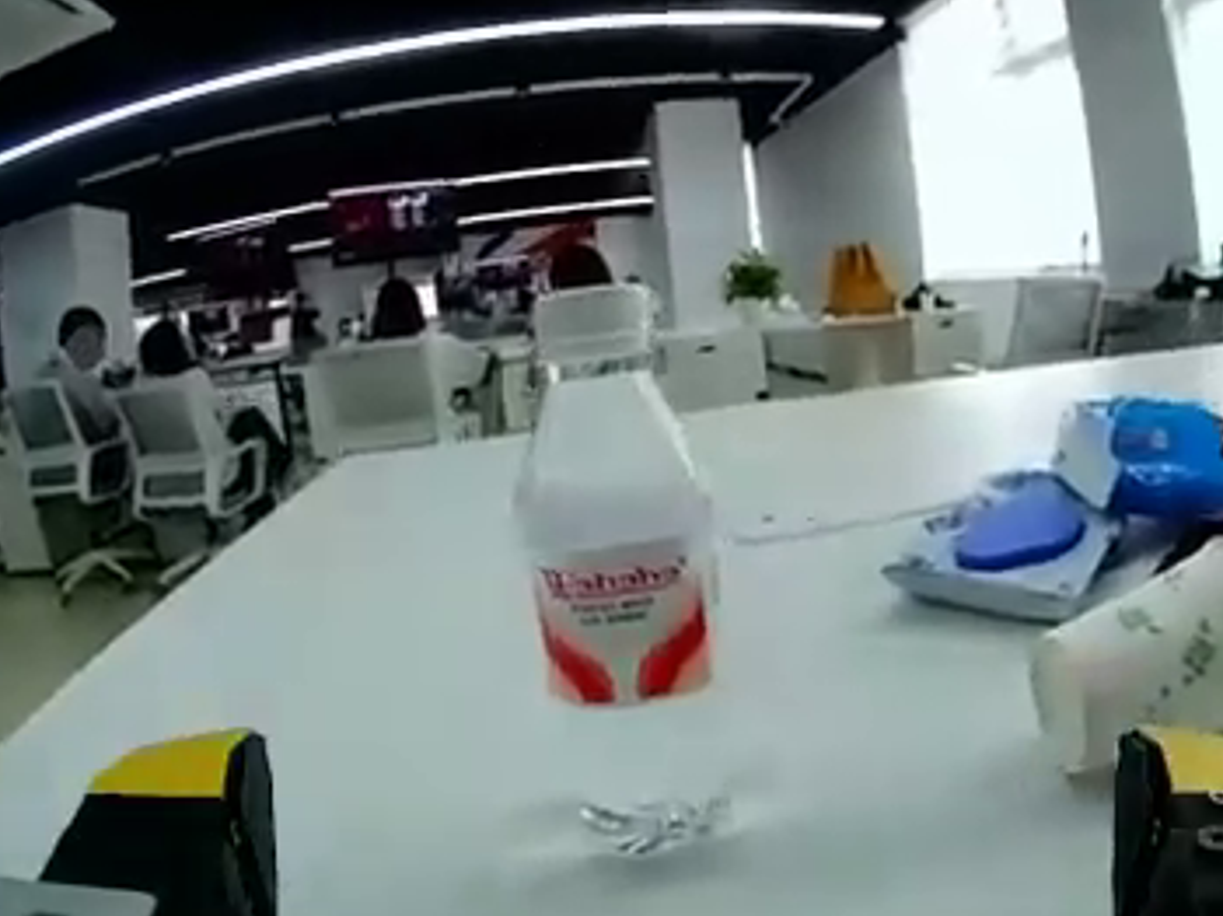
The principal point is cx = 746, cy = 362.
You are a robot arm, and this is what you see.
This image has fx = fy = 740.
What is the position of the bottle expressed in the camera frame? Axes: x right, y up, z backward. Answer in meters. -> (-0.026, -0.027, -0.189)
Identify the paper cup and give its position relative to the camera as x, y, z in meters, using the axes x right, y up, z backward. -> (0.158, -0.081, -0.197)
